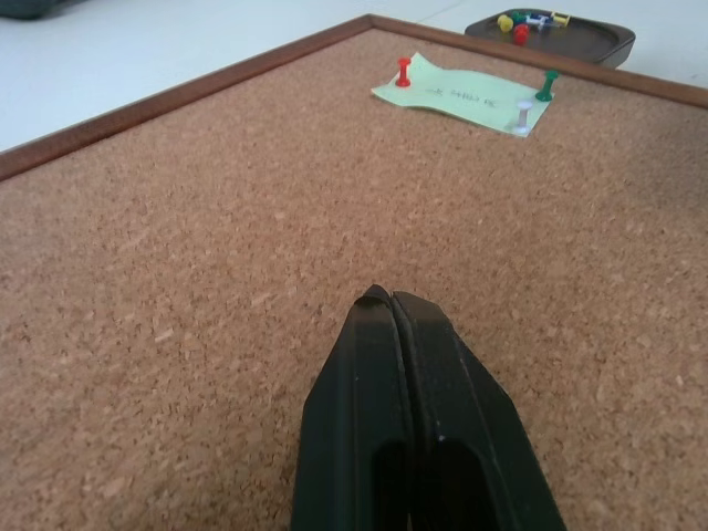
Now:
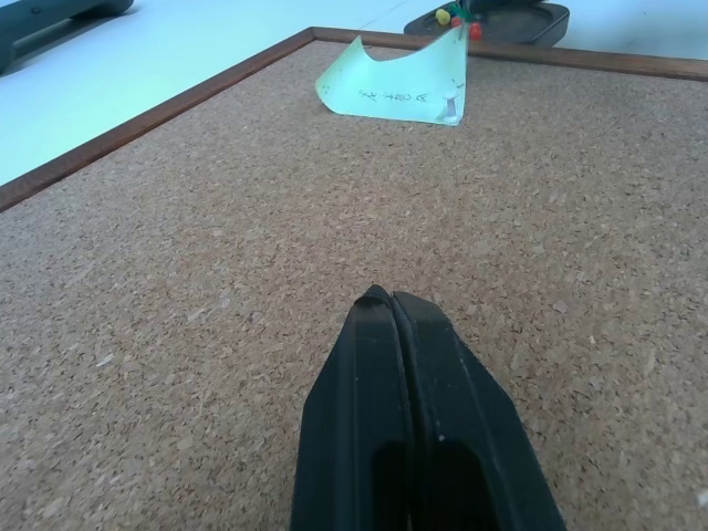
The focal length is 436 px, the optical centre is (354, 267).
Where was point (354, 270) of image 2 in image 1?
[427, 274]
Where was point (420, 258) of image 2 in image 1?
[496, 270]
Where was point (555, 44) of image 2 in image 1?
[621, 67]
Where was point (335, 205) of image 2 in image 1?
[403, 203]
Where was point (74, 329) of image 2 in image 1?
[130, 297]
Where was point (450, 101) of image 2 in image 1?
[523, 112]
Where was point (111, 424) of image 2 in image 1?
[172, 405]
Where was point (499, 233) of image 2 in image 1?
[576, 256]
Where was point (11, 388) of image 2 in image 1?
[64, 352]
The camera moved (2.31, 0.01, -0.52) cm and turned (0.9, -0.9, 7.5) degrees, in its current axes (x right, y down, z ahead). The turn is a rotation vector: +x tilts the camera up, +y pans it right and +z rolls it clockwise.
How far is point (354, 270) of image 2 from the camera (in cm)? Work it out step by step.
In image 1: (427, 274)
Lens distortion: small
Corrected for the turn = (427, 274) rotated by (-0.9, 0.9, -7.5) degrees = (435, 271)
Disparity in x = 435 − 354 = 81 px
Pixels from centre = 435 − 354 = 81 px
Depth = (focal length × move right − pixels from centre × move ahead) / disparity = (436 × 2.31 − 81 × (-0.52)) / 81 = (1007.16 − (-42.12)) / 81 = 1049.28 / 81 = 13.0 cm
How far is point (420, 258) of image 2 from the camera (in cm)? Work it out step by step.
In image 1: (496, 270)
Lens distortion: small
Corrected for the turn = (496, 270) rotated by (-0.9, 0.9, -7.5) degrees = (503, 258)
Disparity in x = 503 − 420 = 83 px
Pixels from centre = 503 − 354 = 149 px
Depth = (focal length × move right − pixels from centre × move ahead) / disparity = (436 × 2.31 − 149 × (-0.52)) / 83 = (1007.16 − (-77.48)) / 83 = 1084.64 / 83 = 13.1 cm
